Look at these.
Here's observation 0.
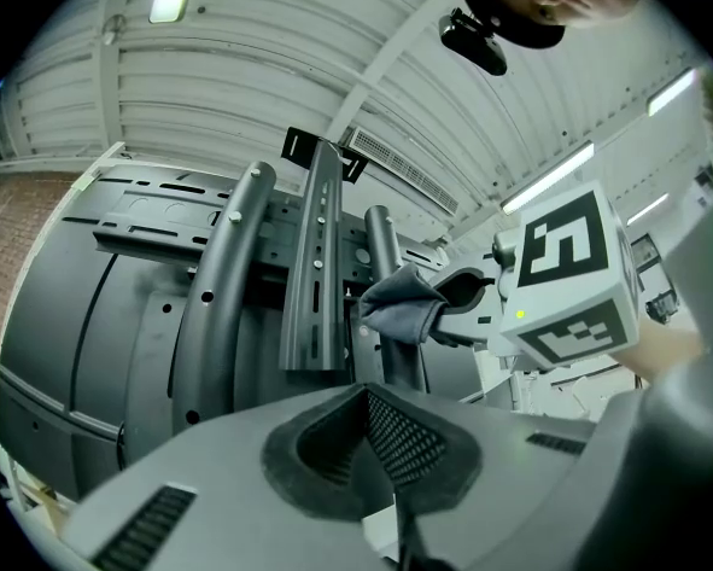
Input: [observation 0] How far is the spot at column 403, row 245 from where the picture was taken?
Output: roughly 38.6 centimetres
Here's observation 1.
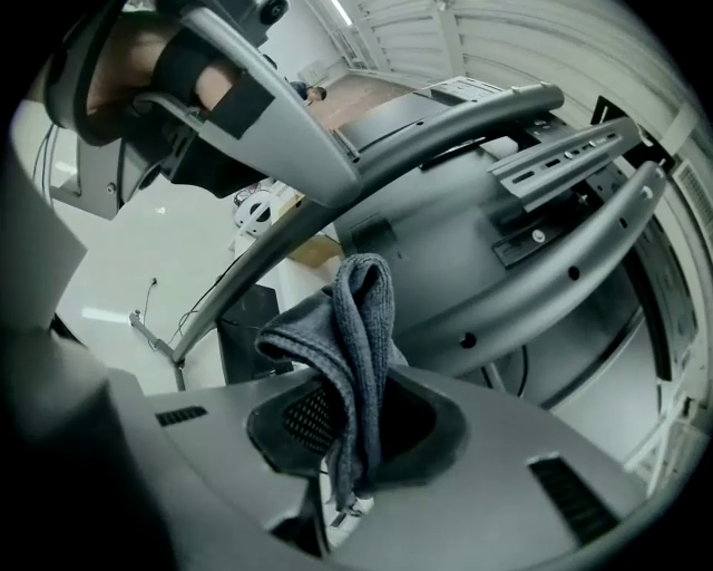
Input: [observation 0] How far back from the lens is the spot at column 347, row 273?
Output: roughly 27.1 centimetres
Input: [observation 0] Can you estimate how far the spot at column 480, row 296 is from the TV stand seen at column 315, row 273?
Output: roughly 19.3 centimetres
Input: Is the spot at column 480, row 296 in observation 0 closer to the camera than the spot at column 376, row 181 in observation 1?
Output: yep
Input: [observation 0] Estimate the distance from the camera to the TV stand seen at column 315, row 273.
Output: roughly 24.1 centimetres
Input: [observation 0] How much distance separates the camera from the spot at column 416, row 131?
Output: roughly 122.9 centimetres
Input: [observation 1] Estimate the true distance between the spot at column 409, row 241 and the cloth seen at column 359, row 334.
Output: roughly 17.2 centimetres
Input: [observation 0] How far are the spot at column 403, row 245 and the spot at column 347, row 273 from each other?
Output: roughly 17.7 centimetres
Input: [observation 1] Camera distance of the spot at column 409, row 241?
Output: roughly 21.5 centimetres
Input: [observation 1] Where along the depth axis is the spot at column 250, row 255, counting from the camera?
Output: roughly 23.8 centimetres
